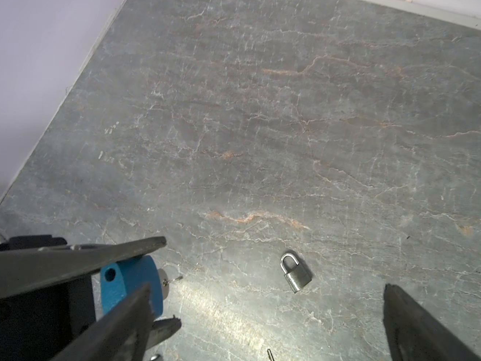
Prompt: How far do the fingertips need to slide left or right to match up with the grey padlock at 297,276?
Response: right 5.0 centimetres

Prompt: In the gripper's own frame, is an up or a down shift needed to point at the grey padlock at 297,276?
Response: down

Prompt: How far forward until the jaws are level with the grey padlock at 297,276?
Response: 19.1 centimetres

